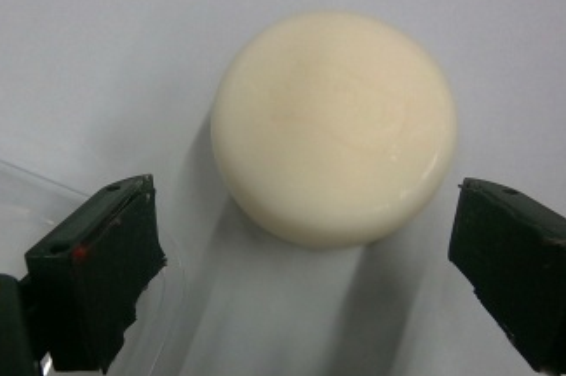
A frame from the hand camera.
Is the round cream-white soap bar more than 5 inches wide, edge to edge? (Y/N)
N.

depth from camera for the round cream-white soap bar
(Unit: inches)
Its depth is about 3.7 inches.

